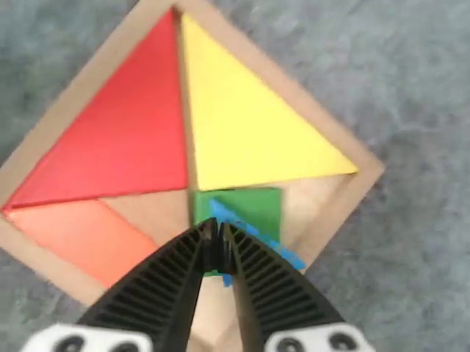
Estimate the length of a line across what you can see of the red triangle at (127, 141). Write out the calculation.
Actual span ≈ 4.8 cm
Edges: (86, 107), (181, 188)
Span in pixels = √((181 − 86)² + (188 − 107)²) = 125 px
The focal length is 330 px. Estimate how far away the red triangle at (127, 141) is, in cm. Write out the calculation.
Depth = focal length × actual span / span in pixels = 330 × 4.8 / 125 = 12.7 cm
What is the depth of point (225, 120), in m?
0.137
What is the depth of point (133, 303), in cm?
8.5
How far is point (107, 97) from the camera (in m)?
0.131
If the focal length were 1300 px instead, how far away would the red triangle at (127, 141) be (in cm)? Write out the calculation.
Depth = focal length × actual span / span in pixels = 1300 × 4.8 / 125 = 49.9 cm
